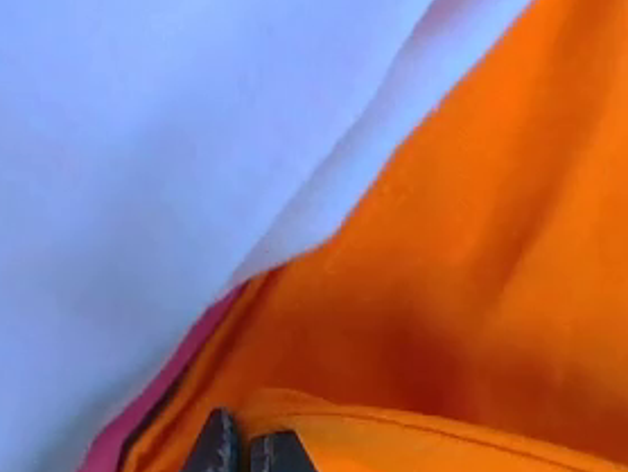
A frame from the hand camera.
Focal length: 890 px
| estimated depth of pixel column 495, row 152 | 19.6cm |
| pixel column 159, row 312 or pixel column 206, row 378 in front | Pixel column 159, row 312 |
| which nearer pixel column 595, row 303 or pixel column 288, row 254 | Pixel column 288, row 254 |
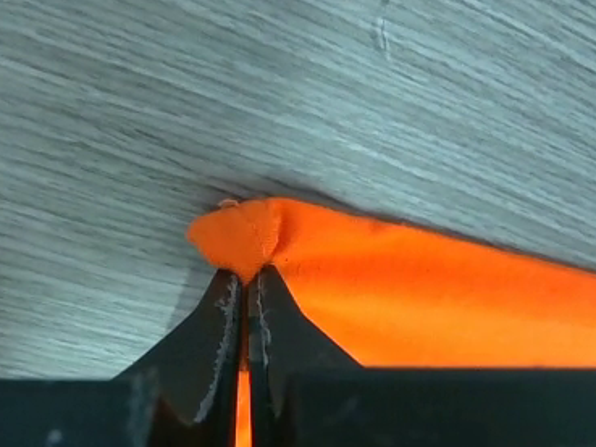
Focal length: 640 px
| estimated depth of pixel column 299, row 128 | 14.5cm |
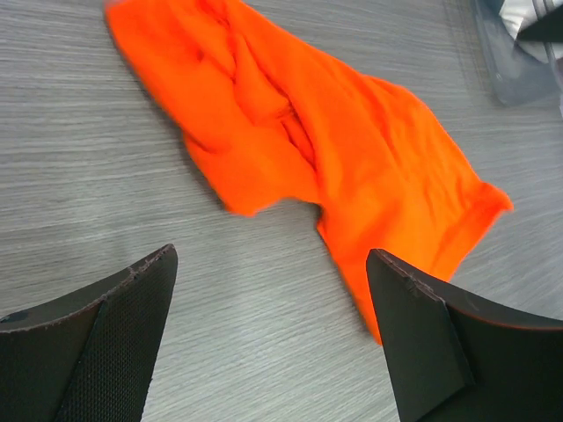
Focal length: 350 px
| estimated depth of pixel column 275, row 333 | 26.3cm |
